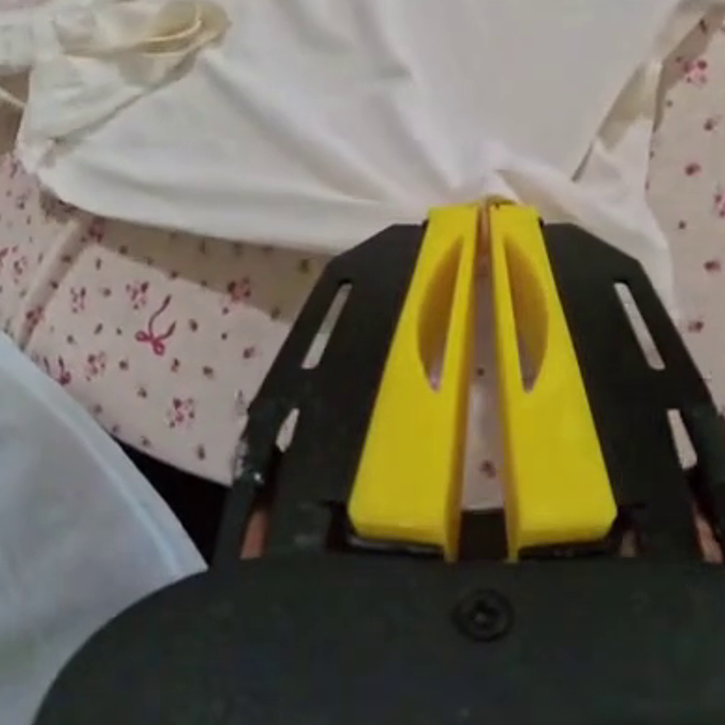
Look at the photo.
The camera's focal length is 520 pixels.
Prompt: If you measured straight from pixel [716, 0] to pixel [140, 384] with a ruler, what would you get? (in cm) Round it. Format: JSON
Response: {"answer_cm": 36}

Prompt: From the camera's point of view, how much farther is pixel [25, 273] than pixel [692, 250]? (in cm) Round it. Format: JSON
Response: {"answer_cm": 16}

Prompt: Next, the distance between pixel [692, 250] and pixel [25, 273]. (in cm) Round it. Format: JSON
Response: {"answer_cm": 41}

